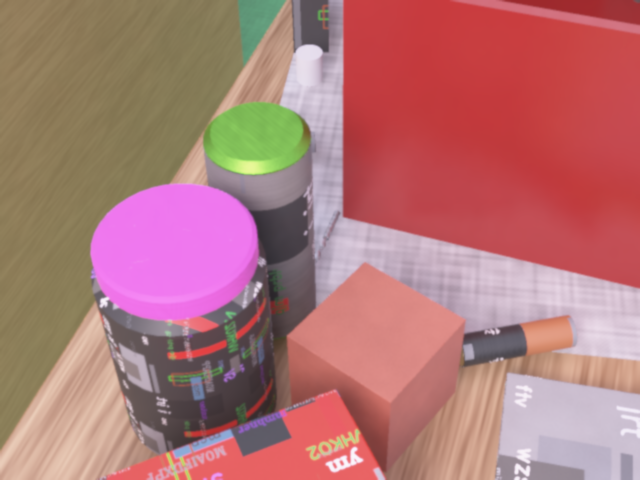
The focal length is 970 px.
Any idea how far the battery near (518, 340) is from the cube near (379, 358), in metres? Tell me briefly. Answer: roughly 0.102 meters
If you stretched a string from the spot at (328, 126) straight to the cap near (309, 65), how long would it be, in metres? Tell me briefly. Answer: About 0.051 meters.
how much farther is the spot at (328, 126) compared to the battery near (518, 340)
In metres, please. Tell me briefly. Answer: The spot at (328, 126) is 0.154 meters farther back.
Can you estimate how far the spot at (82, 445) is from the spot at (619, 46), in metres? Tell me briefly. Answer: 0.337 meters
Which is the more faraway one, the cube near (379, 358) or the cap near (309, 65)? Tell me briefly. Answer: It would be the cap.
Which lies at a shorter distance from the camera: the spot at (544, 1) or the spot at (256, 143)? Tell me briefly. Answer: The nearer one is the spot at (256, 143).
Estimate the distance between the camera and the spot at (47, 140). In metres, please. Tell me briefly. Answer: About 1.143 meters from the camera.
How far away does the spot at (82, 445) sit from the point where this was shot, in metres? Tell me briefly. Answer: 0.504 meters.
